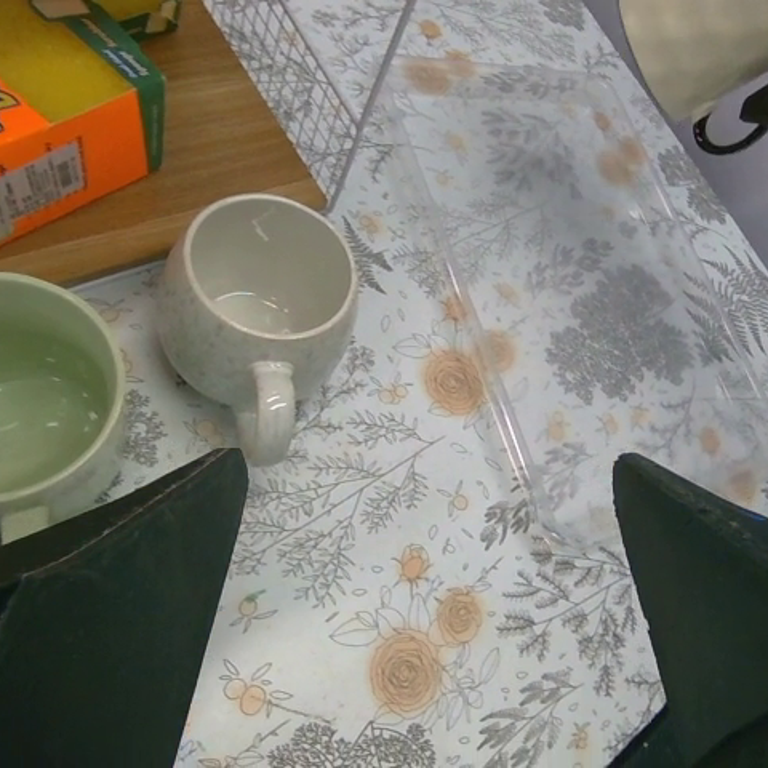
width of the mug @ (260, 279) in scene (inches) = 3.4
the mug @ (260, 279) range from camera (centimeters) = 35.0
